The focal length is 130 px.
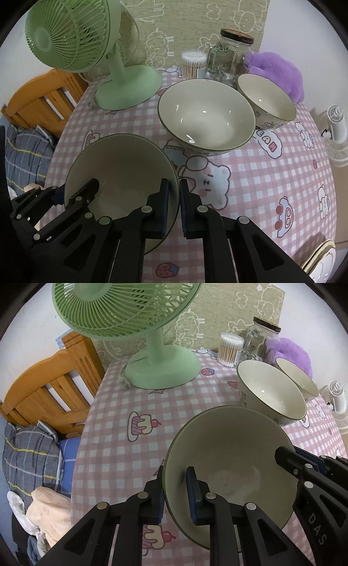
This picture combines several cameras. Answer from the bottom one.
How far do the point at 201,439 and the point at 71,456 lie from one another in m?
0.635

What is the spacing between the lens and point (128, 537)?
1.75 inches

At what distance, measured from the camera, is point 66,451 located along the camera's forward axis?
49.8cm

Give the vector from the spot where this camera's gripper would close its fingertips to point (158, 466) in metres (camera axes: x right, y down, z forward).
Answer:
(-0.021, 0.005, 0.037)

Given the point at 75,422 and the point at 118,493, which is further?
the point at 75,422

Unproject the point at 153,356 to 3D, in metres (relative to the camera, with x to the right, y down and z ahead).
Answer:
(-0.045, -0.160, 0.238)

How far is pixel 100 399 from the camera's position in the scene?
23.3 cm

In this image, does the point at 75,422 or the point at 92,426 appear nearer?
the point at 92,426

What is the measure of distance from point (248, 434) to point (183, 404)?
121mm

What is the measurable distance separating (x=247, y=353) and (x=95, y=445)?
1.220 ft

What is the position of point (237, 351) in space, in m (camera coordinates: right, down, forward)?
(0.139, -0.187, 0.232)

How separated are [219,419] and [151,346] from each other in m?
0.206

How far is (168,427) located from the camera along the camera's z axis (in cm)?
19.5

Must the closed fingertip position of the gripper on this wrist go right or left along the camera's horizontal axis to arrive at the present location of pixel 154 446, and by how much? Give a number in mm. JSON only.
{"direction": "left", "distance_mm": 28}

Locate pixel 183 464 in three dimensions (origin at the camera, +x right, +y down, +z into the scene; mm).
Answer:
(7, 25, 112)

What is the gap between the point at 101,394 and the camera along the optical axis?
9.45 inches

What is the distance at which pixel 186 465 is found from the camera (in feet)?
0.381

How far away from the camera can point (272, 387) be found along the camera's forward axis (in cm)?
18.1

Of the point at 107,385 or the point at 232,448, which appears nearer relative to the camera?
the point at 232,448

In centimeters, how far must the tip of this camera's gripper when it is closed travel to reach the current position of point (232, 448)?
6.6

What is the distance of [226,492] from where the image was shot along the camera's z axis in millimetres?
134

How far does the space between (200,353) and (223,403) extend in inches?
7.28

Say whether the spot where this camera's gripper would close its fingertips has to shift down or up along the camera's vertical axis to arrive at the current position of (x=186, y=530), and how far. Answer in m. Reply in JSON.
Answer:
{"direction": "down", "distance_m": 0.028}

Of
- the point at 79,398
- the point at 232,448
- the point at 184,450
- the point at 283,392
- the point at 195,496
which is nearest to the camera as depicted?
the point at 195,496

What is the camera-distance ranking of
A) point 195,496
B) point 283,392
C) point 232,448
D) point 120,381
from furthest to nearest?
point 120,381, point 283,392, point 232,448, point 195,496

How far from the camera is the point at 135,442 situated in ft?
0.607
